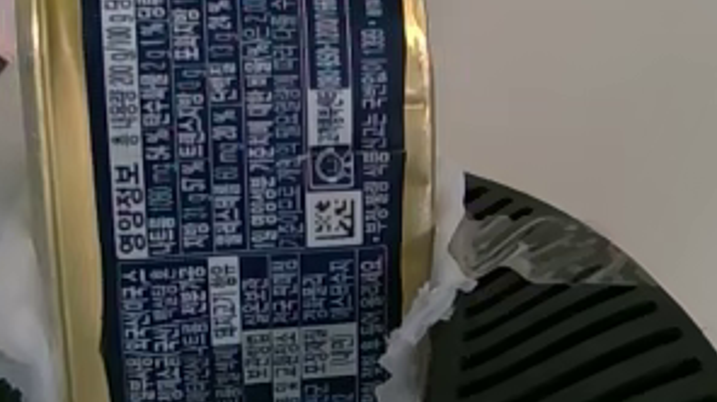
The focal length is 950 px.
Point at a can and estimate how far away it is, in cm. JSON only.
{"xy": [231, 83], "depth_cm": 10.8}
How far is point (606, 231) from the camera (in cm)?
24.7
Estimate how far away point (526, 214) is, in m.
0.118
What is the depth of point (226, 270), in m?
0.110
